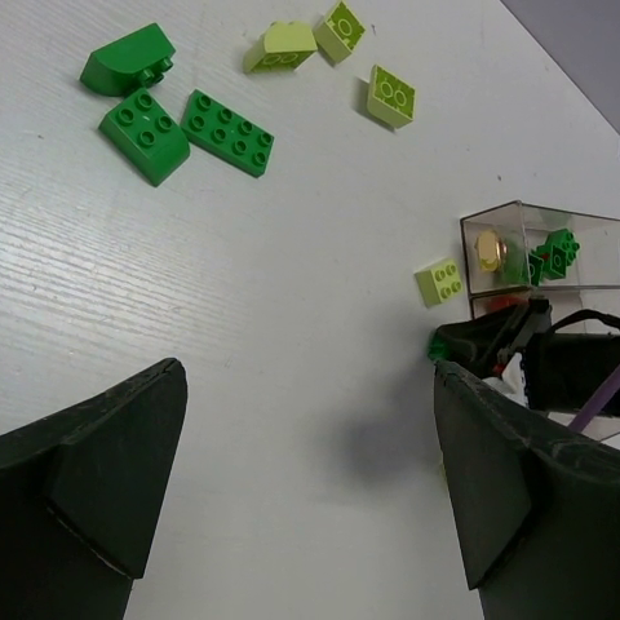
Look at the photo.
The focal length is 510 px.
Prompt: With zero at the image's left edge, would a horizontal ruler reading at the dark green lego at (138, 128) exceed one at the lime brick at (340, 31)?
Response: No

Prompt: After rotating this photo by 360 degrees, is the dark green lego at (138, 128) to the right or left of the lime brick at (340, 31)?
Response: Left

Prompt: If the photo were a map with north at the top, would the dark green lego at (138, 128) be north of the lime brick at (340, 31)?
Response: No

